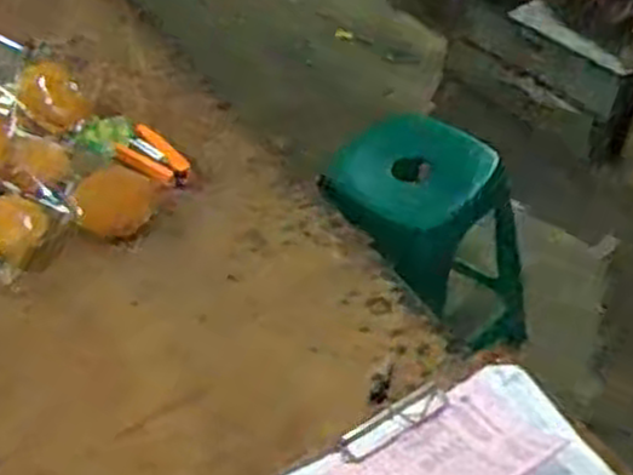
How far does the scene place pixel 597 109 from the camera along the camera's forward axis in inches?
84.98

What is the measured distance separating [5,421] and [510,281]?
1.10 metres

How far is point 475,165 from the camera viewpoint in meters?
1.53

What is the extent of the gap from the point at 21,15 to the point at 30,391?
71.0 centimetres

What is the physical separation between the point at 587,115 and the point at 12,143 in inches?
59.71

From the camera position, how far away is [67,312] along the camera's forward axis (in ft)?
2.97

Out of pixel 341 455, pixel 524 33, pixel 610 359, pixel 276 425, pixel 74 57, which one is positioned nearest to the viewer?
pixel 341 455

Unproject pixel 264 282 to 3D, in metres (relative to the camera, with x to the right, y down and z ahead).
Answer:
(-0.051, 0.045, 0.934)

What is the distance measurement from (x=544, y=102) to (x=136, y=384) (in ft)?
5.25

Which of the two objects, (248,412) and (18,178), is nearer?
(248,412)

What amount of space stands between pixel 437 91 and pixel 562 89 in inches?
12.22

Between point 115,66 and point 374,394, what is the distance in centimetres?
57.0

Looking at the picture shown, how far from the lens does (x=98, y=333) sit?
2.874 ft

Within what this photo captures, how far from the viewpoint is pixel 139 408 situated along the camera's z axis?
0.82m

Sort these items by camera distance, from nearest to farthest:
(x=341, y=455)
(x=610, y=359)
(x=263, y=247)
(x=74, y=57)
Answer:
(x=341, y=455)
(x=263, y=247)
(x=74, y=57)
(x=610, y=359)

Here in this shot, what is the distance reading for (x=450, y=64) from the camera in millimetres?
2332

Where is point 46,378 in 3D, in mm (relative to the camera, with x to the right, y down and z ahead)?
(-246, 128, 854)

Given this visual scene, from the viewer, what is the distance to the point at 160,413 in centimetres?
81.8

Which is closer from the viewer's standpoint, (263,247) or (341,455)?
(341,455)

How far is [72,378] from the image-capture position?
0.85m

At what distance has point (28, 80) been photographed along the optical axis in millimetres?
1077

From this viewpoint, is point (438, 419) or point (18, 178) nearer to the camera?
point (438, 419)

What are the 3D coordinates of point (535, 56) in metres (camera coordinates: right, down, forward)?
(0.504, -0.417, 2.217)
